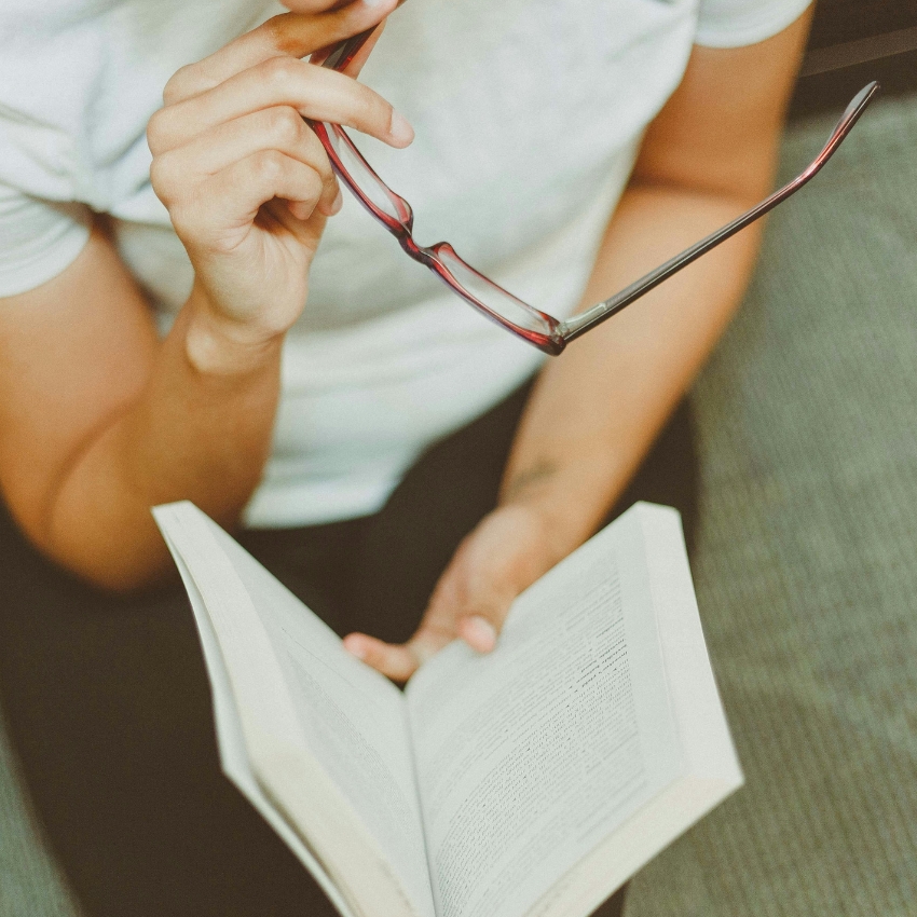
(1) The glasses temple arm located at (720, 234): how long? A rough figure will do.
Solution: Roughly 14 cm.
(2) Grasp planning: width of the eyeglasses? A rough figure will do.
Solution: I'd say 16 cm.
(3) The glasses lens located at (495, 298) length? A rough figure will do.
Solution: That's around 5 cm.
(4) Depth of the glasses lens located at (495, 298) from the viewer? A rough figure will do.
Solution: 44 cm from the camera.
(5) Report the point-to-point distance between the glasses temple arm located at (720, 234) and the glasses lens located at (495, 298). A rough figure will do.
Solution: I get 8 cm.
